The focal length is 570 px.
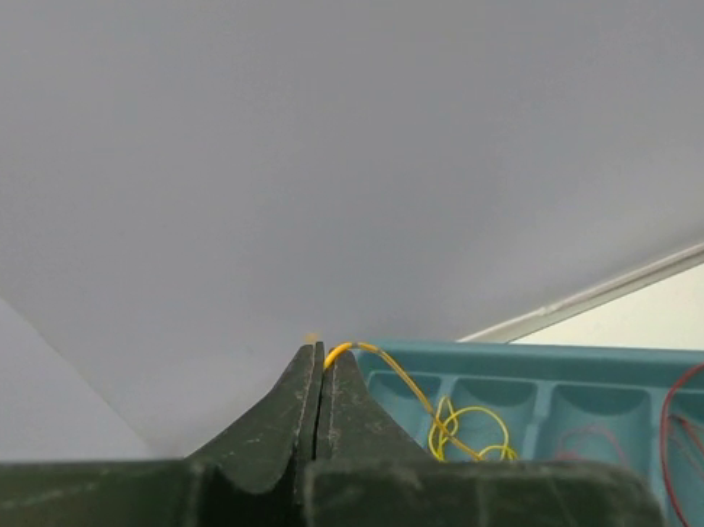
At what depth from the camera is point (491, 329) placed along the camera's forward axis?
2.725 feet

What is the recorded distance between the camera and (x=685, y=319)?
0.725m

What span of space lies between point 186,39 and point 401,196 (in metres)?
0.291

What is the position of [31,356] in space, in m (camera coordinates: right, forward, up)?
(-0.382, 0.664, -0.111)

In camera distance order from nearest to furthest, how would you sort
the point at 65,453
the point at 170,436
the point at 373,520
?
1. the point at 373,520
2. the point at 65,453
3. the point at 170,436

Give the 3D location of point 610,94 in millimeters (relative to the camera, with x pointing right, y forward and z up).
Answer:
(302, 670, 197)

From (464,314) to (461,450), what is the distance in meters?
0.206

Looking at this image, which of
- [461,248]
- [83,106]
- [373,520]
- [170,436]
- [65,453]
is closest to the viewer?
[373,520]

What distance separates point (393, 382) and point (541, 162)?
34.6 cm

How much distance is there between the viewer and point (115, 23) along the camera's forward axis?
1.732 feet

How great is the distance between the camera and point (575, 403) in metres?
0.658

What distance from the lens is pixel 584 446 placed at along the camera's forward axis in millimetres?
630

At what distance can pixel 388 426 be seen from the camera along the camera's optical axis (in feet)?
0.298

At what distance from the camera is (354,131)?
2.077 ft

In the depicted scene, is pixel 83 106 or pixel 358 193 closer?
pixel 83 106

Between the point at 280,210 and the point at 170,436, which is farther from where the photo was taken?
the point at 170,436

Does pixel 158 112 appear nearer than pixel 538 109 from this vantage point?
Yes

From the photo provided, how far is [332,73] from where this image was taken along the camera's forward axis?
0.595 m

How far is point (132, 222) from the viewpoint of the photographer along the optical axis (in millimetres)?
636

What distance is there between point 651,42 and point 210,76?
0.485m

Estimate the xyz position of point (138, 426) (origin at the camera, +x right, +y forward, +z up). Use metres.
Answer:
(-0.309, 0.805, -0.236)

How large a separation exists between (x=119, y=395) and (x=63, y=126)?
378mm

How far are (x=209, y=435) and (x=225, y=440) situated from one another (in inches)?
32.21
